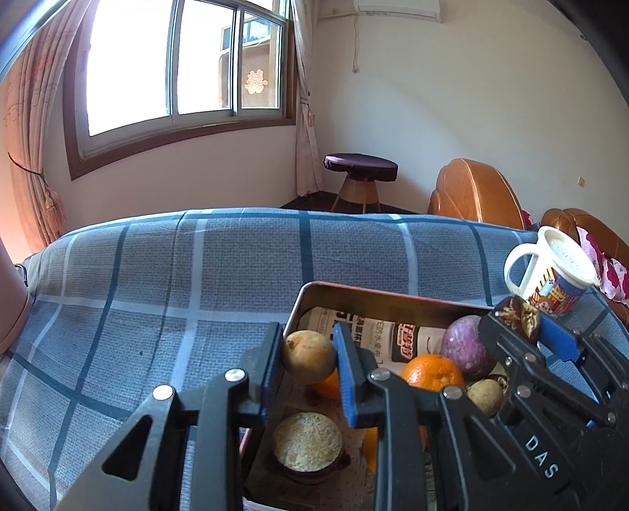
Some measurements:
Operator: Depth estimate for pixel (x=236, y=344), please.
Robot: Estimated at 181 mm.
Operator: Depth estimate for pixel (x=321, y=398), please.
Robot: Estimated at 145 mm.
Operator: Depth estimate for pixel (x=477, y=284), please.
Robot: Estimated at 225 mm.
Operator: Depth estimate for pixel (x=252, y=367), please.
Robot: Estimated at 84 mm.
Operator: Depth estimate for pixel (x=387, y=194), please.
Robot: Estimated at 2235 mm.
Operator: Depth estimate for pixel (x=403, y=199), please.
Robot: Estimated at 2193 mm.
